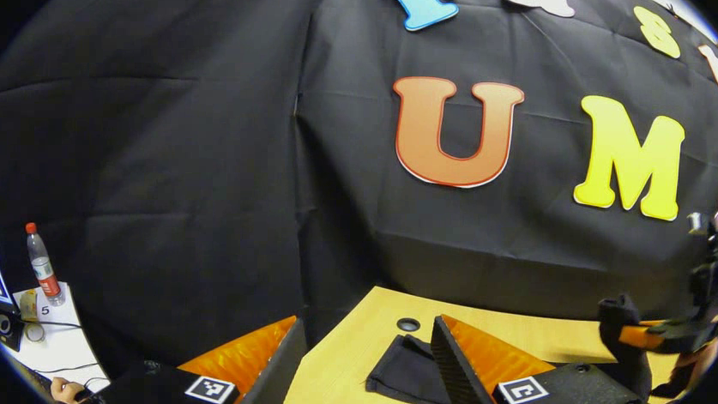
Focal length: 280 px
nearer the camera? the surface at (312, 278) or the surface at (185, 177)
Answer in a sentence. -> Comparing how far the surface at (312, 278) and the surface at (185, 177) are from the camera, the nearer is the surface at (185, 177).
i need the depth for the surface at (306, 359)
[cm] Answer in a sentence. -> Seen from the camera, the surface at (306, 359) lies at a depth of 41.0 cm.
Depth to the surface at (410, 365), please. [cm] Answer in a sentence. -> From the lens, the surface at (410, 365) is about 40.0 cm away.
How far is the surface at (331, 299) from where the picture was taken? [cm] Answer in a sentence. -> From the viewpoint of this photo, the surface at (331, 299) is 80.8 cm away.
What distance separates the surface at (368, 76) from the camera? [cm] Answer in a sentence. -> The picture puts the surface at (368, 76) at a depth of 66.9 cm.
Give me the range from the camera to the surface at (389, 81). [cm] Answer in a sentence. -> The surface at (389, 81) appears at a camera distance of 66.1 cm.
